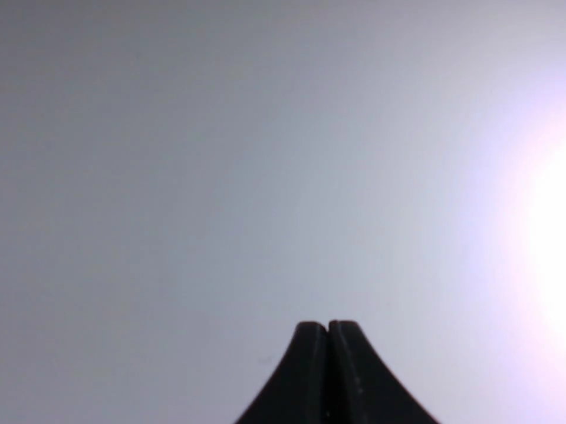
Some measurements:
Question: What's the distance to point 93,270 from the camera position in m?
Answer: 0.720 m

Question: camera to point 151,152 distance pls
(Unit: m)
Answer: 0.757 m

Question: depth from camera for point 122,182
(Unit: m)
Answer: 0.745 m

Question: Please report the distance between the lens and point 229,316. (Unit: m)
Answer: 0.729 m

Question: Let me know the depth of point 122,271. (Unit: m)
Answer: 0.723 m

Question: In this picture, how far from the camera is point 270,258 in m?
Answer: 0.751 m

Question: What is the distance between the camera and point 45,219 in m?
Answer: 0.725 m

